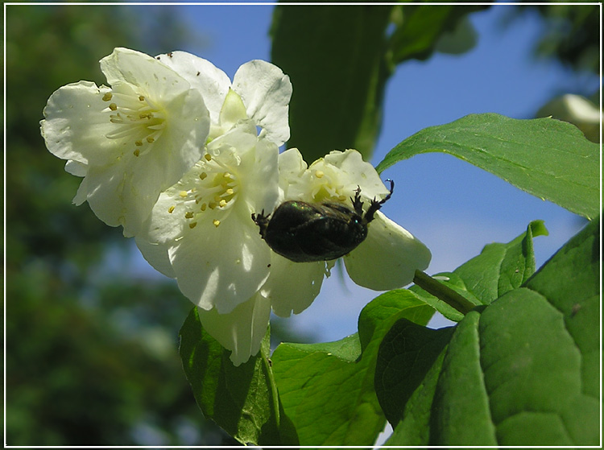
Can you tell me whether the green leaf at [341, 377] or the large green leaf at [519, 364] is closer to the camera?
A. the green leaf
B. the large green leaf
B.

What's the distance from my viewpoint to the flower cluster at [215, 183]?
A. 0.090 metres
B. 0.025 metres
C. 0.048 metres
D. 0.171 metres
D.

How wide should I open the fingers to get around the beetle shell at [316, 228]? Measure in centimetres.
0.9 centimetres

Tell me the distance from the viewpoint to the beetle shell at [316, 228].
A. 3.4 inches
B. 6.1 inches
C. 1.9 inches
B.

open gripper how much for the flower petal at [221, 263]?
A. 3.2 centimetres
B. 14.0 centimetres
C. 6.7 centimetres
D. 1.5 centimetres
D.

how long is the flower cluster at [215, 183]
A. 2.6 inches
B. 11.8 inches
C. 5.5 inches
A.

